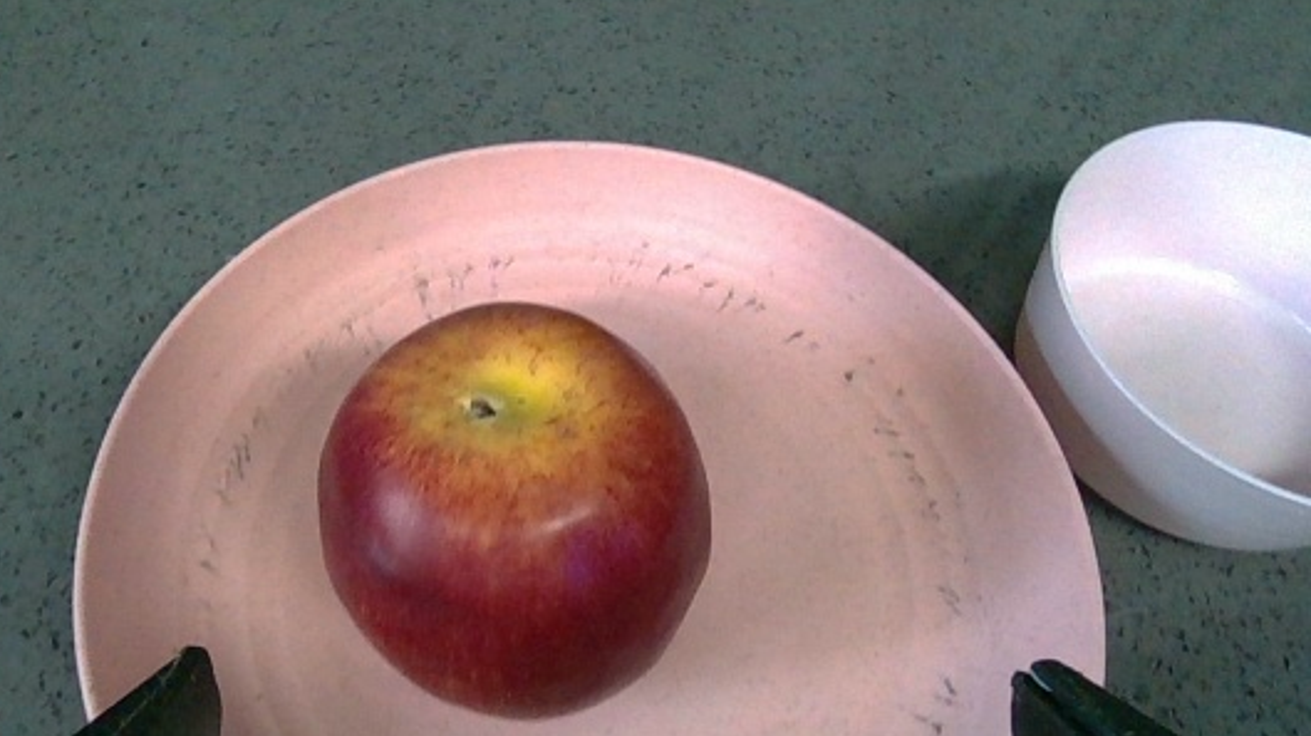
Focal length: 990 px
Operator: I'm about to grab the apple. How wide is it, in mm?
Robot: 73
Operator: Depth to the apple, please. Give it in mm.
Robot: 166
